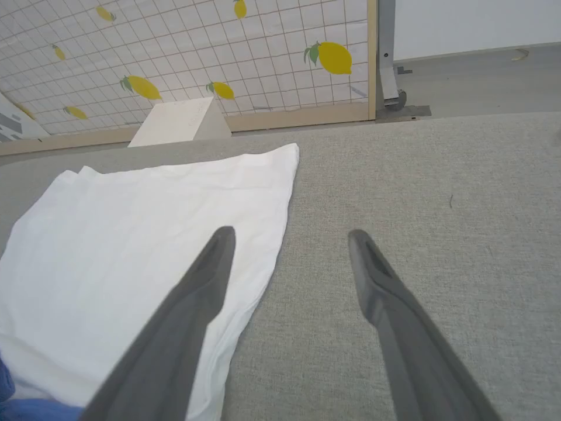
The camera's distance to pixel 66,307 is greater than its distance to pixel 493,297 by 8 cm.
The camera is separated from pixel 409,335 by 7 cm.
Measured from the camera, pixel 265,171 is 31 cm away.
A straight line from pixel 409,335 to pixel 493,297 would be 17 cm long.
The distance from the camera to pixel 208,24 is 72 cm.
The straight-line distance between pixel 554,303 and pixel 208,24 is 84 cm.
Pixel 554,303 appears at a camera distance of 18 cm.
